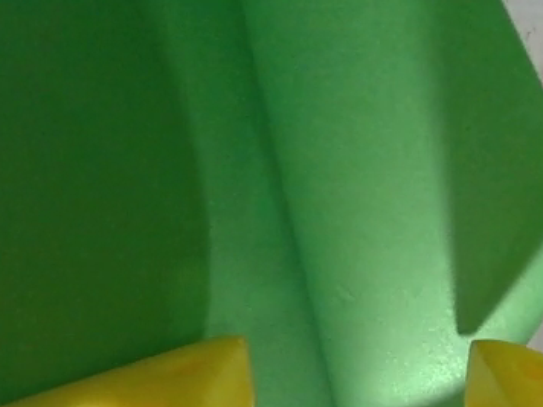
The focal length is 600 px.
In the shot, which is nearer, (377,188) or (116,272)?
(116,272)

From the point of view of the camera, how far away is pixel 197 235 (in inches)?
3.56

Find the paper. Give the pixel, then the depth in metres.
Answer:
[327, 203], 0.105 metres

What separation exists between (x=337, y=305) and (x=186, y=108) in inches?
1.99

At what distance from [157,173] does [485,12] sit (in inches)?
2.35

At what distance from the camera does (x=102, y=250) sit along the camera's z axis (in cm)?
8.0

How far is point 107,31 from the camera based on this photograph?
73 millimetres

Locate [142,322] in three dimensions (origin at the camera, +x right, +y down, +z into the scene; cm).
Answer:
(-1.8, 1.7, 8.8)

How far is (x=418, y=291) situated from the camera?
0.113 meters

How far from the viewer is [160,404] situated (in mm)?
75

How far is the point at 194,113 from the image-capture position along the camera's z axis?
0.278 feet

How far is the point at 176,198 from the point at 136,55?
0.021 meters

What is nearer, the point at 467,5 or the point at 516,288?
the point at 467,5

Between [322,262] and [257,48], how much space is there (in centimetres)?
4.1

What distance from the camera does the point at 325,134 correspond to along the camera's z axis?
100 millimetres

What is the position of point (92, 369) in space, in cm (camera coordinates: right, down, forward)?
(-2.3, 2.2, 8.4)

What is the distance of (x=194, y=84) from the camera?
8.4 centimetres

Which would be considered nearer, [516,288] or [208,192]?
[208,192]
